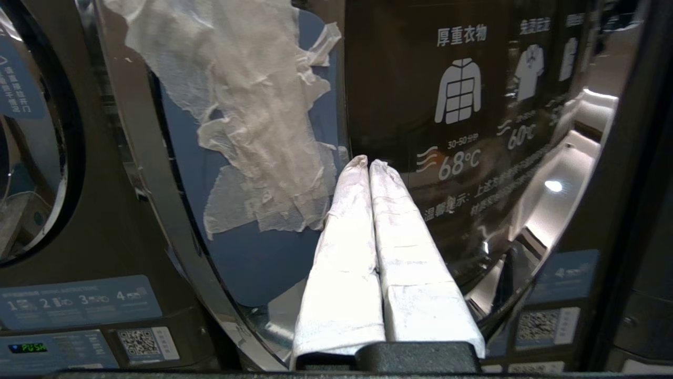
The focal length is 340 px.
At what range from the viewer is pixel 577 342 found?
0.630 m

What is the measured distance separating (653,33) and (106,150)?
28.45 inches

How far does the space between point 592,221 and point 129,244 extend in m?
0.719

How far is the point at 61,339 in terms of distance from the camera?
0.641 m

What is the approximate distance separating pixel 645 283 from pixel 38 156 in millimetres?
949

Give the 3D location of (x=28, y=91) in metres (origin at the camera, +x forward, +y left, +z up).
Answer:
(0.448, 0.401, 0.132)

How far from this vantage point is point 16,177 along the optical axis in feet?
1.645

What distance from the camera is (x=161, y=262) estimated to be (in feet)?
1.893

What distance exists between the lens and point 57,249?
56.1 centimetres

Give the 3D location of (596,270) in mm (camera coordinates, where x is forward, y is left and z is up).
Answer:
(557, -420, -125)

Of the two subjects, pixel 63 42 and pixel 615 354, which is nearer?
pixel 63 42

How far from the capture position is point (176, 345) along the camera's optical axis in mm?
659

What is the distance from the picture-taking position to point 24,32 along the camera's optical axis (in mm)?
425

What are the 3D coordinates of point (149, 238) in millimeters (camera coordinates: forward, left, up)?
(557, 302, -74)

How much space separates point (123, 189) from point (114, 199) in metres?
0.023

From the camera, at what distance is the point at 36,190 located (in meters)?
0.512

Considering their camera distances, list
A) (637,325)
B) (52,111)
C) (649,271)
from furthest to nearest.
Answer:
(637,325) > (649,271) > (52,111)

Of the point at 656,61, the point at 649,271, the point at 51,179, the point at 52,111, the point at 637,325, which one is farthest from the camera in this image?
the point at 637,325

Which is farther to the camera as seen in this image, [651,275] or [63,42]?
[651,275]

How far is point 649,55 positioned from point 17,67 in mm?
780

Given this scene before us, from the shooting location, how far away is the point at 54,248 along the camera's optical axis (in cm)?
56.0

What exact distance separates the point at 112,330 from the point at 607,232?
85.4cm

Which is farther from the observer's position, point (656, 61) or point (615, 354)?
point (615, 354)
